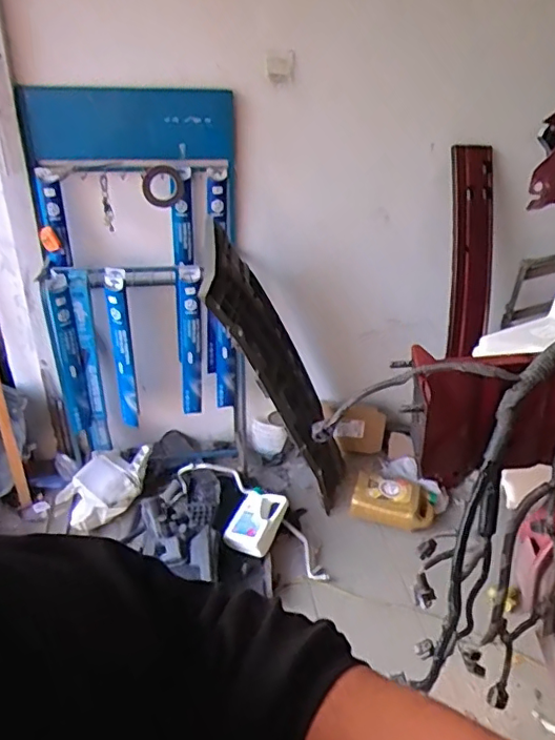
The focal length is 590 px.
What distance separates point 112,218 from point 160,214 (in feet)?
0.47

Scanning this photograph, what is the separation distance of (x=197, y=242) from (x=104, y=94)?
534 mm

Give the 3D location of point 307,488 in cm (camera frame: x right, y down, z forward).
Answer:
(11.1, 43.9, 219.1)

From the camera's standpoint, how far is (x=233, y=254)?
5.343ft

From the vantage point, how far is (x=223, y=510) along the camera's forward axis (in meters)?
1.92

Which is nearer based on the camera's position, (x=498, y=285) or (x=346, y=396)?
(x=498, y=285)

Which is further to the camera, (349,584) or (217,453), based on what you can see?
(217,453)

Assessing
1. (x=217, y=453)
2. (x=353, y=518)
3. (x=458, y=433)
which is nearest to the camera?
(x=458, y=433)

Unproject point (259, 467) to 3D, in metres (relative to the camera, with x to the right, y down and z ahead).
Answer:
(-0.070, 0.370, 2.244)

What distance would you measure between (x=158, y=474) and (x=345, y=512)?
0.67 m

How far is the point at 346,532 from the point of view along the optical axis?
1.97 metres

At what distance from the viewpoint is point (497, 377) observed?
542mm

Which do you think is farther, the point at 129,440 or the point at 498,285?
the point at 129,440

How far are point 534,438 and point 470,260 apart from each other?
1466 mm

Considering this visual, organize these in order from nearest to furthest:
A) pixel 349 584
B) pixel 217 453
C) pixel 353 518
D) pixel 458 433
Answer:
pixel 458 433
pixel 349 584
pixel 353 518
pixel 217 453

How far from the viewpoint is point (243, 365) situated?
6.372 feet

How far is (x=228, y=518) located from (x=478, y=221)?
4.109 ft

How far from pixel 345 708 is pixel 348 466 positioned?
2.08m

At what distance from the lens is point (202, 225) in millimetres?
1783

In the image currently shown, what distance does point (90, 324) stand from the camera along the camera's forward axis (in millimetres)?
1686

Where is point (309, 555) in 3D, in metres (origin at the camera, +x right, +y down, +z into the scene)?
(0.104, 0.604, 1.923)

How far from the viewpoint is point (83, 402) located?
1851mm

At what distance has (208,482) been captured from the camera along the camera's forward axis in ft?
6.57
